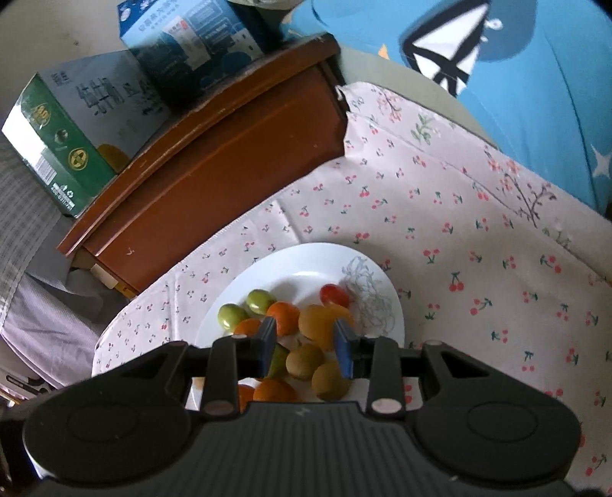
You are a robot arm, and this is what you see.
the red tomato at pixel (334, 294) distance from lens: 0.22 meters
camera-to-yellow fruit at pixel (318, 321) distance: 0.21 meters
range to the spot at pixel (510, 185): 0.15 meters
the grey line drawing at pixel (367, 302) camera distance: 0.22 meters
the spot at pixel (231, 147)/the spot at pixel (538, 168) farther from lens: the spot at pixel (231, 147)
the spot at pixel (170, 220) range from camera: 0.37 meters
